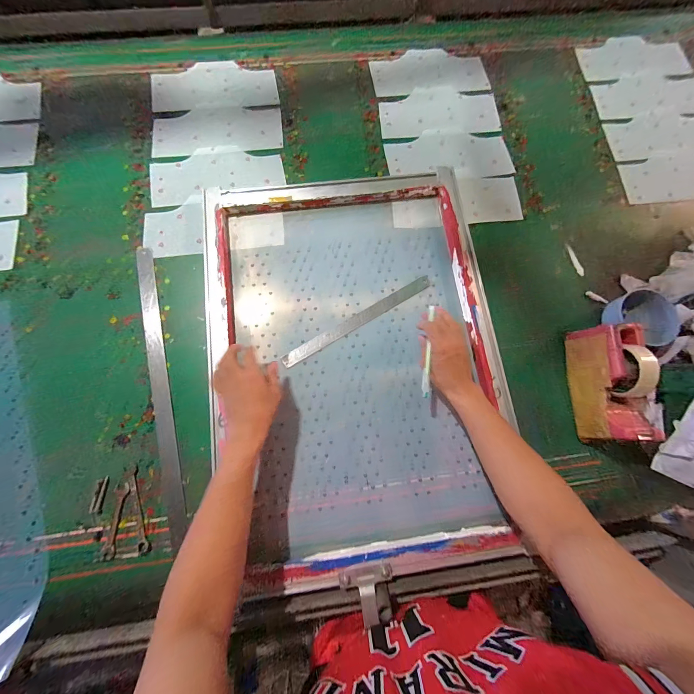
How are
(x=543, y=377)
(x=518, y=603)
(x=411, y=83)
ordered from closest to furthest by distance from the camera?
1. (x=518, y=603)
2. (x=543, y=377)
3. (x=411, y=83)

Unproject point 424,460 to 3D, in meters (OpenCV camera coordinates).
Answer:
(0.139, 0.204, 0.538)

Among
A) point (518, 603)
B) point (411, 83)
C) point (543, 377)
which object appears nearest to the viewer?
point (518, 603)

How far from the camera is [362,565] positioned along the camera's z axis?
0.48 m

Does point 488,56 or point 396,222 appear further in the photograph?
point 488,56

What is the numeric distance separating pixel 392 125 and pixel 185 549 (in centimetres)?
87.7

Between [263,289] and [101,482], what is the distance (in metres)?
0.44

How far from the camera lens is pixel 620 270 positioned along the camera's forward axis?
0.63 m

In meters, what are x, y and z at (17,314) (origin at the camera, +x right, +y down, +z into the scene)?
(-0.627, -0.062, 0.568)

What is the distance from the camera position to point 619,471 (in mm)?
546

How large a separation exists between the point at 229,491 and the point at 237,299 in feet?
1.16

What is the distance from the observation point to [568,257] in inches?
24.94

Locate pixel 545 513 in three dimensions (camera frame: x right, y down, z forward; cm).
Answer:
(25.5, 21.3, 38.2)

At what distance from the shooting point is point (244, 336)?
575 mm

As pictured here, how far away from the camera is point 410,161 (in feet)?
2.23

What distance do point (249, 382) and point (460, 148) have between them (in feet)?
2.26

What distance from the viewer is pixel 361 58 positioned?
728mm

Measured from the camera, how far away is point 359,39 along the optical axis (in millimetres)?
746

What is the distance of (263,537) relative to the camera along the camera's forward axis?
0.49 meters

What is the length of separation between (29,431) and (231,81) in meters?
0.83

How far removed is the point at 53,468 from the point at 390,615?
1.986ft

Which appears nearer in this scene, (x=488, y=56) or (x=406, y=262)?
(x=406, y=262)
